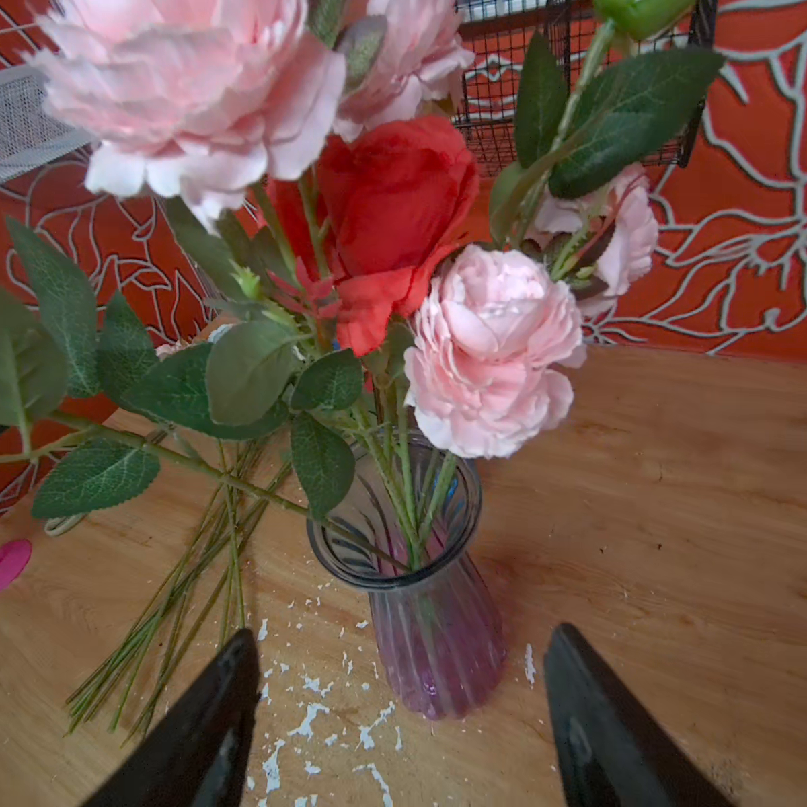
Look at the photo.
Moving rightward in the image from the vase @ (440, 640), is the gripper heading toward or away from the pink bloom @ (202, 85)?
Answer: away from
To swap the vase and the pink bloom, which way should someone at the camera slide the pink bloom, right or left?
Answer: right
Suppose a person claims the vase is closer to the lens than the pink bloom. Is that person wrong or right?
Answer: wrong
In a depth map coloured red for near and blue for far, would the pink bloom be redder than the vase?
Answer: yes
